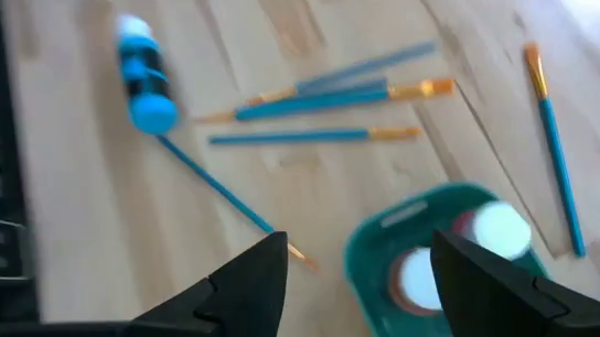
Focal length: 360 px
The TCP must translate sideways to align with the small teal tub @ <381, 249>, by 2.3 cm right.
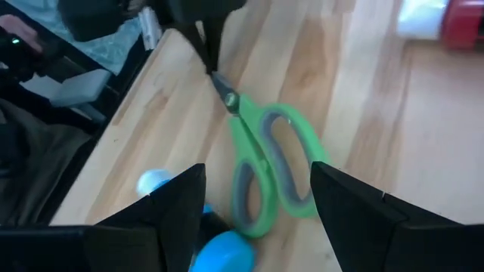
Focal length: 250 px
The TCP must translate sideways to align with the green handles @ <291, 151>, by 2.2 cm right.
